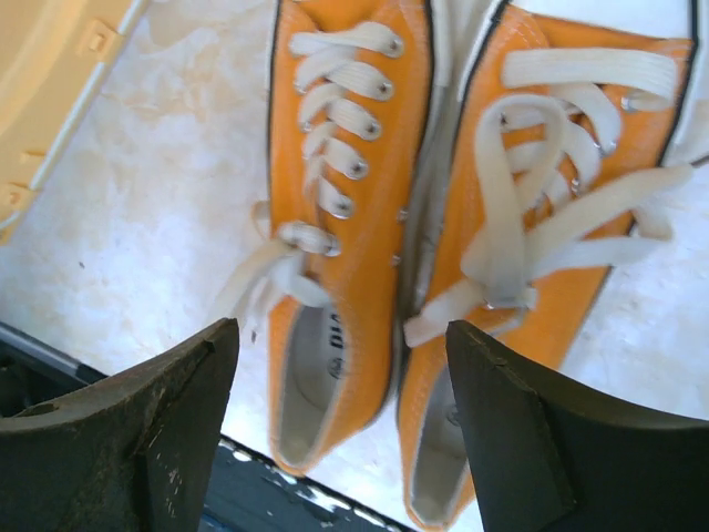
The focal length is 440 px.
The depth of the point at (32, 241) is 12.4 inches.
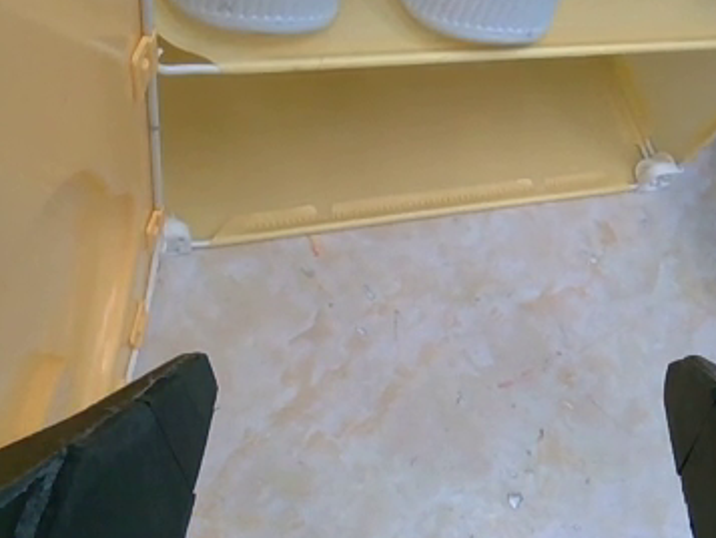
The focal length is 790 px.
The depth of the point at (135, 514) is 4.7 inches.
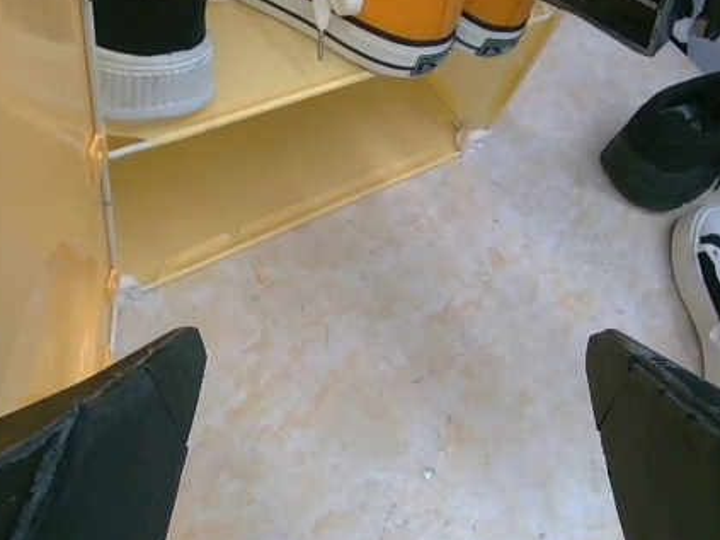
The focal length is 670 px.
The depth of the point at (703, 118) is 22.8 inches.
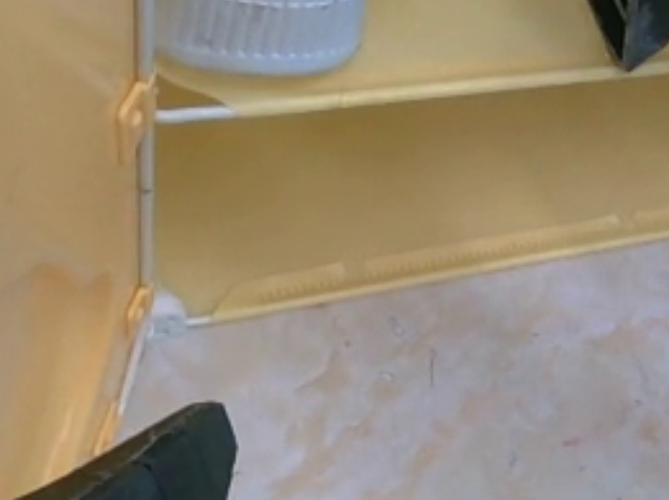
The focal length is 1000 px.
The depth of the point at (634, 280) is 19.8 inches.
